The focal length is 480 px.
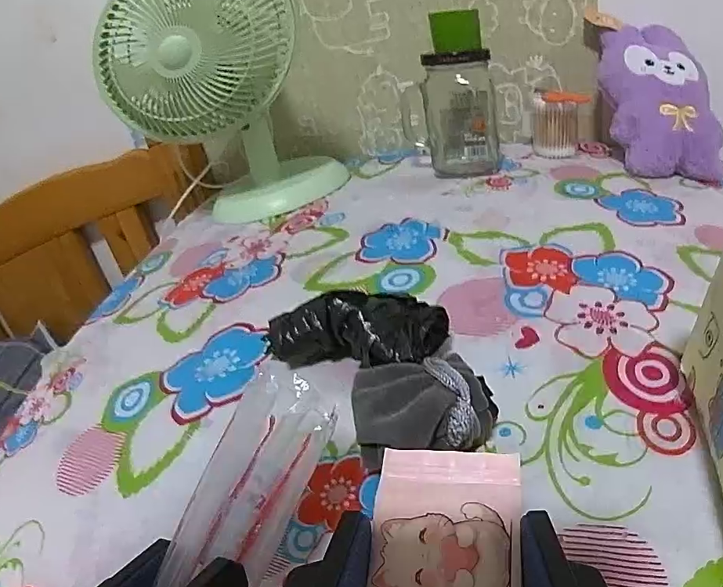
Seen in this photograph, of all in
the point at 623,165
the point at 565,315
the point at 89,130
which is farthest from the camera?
the point at 89,130

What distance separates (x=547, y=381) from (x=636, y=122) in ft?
1.231

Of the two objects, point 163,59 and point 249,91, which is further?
point 249,91

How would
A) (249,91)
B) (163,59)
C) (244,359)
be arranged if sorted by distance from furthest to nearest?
(249,91)
(163,59)
(244,359)

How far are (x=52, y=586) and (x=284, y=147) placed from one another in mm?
608

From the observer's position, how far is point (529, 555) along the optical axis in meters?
0.092

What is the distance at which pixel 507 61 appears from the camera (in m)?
0.555

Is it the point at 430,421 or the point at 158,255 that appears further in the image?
the point at 158,255

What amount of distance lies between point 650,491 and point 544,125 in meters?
0.466

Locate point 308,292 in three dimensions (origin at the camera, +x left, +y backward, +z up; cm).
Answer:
(3.9, -35.9, 0.2)

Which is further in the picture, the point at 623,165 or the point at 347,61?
the point at 347,61

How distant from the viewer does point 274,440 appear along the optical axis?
153 millimetres

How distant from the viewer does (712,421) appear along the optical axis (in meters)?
0.155

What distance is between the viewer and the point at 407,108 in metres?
0.618

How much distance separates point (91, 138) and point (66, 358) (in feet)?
1.596

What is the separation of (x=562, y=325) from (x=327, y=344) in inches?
5.30

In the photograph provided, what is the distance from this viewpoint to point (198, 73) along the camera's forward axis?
0.409 metres

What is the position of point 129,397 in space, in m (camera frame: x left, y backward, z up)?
(0.163, -0.304, -0.062)

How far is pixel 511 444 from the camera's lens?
19.8cm

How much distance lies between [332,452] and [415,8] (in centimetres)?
55.5

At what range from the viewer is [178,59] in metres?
0.395

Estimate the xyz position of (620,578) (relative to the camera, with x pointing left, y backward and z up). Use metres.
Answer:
(-0.091, -0.131, -0.099)

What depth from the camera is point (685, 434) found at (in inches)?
6.91
